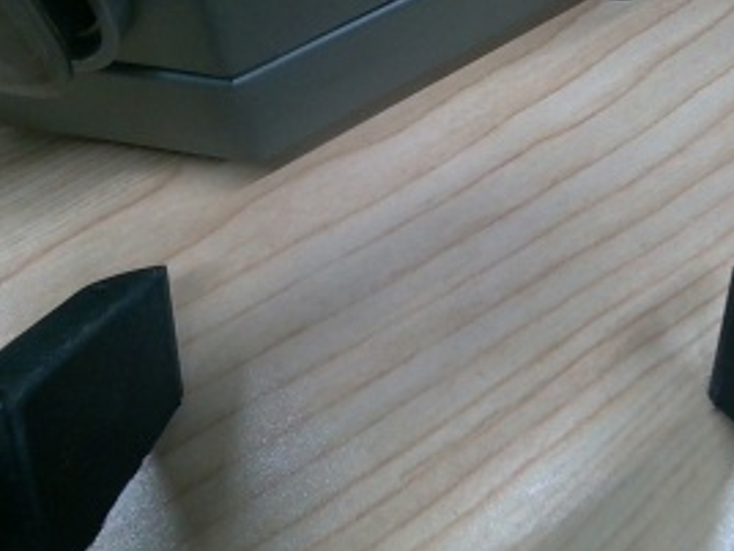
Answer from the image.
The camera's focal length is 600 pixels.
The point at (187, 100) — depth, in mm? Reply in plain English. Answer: The depth of the point at (187, 100) is 123 millimetres.
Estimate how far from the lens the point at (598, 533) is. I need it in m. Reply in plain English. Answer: The camera is separated from the point at (598, 533) by 0.117 metres.
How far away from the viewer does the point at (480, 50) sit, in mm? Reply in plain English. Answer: From the lens, the point at (480, 50) is about 170 millimetres away.
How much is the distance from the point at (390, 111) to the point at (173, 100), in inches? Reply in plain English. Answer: A straight line from the point at (390, 111) to the point at (173, 100) would be 2.4 inches long.
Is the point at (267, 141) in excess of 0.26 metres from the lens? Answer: No.
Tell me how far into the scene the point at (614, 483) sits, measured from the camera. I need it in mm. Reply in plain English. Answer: From the viewpoint of this photo, the point at (614, 483) is 121 millimetres away.
